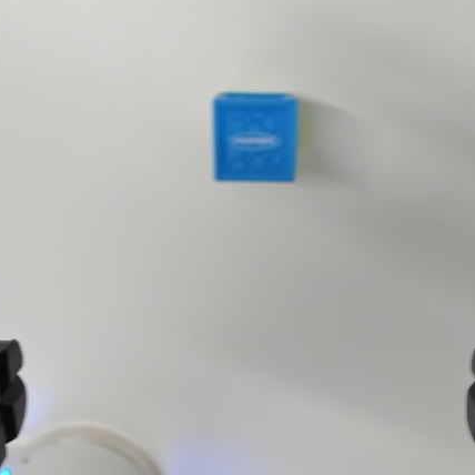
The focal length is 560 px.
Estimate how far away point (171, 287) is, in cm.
49.7
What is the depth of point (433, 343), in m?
0.51
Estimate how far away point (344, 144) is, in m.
0.46
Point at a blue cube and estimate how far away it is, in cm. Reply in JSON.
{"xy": [255, 124], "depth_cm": 35.1}
